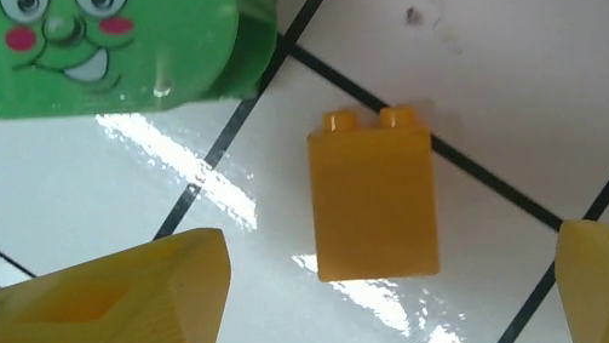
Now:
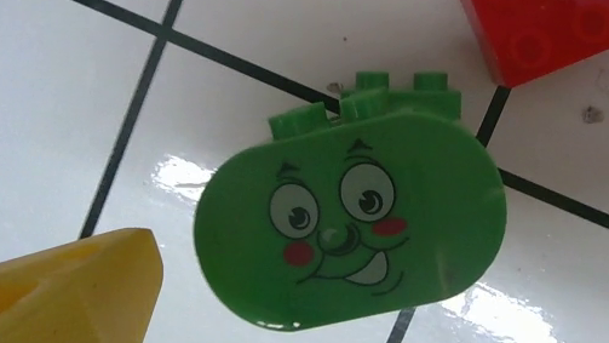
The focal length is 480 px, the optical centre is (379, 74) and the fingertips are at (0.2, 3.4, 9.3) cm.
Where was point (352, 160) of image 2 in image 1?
out of view
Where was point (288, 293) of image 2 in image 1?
[4, 79]
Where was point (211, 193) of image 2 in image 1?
out of view
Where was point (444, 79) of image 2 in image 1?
out of view
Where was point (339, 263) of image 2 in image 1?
[60, 54]
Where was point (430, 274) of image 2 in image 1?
[147, 80]
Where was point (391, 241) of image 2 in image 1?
[115, 41]
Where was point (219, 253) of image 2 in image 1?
out of view
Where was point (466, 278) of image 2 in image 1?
[182, 88]
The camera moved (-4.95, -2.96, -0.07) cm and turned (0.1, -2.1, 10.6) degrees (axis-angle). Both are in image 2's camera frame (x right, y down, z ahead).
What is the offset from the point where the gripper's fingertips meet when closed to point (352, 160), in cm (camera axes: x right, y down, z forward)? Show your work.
Same point in image 1: out of view, so can't triangulate
Estimated depth ≈ 9.3 cm
Right of the camera = (x - centre x) × depth / focal length = (352 - 379) × 9.3 / 480 = -0.5 cm
Down from the camera = (y - centre y) × depth / focal length = (160 - 74) × 9.3 / 480 = 1.7 cm
From the fingertips = (right, down, depth) - fingertips = (-0.5, 1.7, 9.3) - (0.2, 3.4, 9.3) = (-0.7, -1.7, 0.0) cm
Would the fingertips close on that exact spot? maybe
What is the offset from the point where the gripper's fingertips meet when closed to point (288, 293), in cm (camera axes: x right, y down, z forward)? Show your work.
Same point in image 1: (4, 79)
Lens distortion: small
Without the rotation = (4, 79) rotated by (-0.1, 2.1, -10.6) degrees = (39, 145)
Parallax in x = 39 - 288 = -249 px
Pixels from centre = 39 - 379 = -340 px
Depth = (focal length × move right - pixels from centre × move ahead) / parallax = (480 × (-4.95) - (-340) × (-0.07)) / (-249) = (-2376 - 23.8) / (-249) = -2399.8 / (-249) = 9.6 cm
Right of the camera = (x - centre x) × depth / focal length = (288 - 379) × 9.6 / 480 = -1.8 cm
Down from the camera = (y - centre y) × depth / focal length = (293 - 74) × 9.6 / 480 = 4.4 cm
From the fingertips = (right, down, depth) - fingertips = (-1.8, 4.4, 9.6) - (0.2, 3.4, 9.3) = (-2.0, 1.0, 0.3) cm
Would the fingertips close on that exact spot? maybe
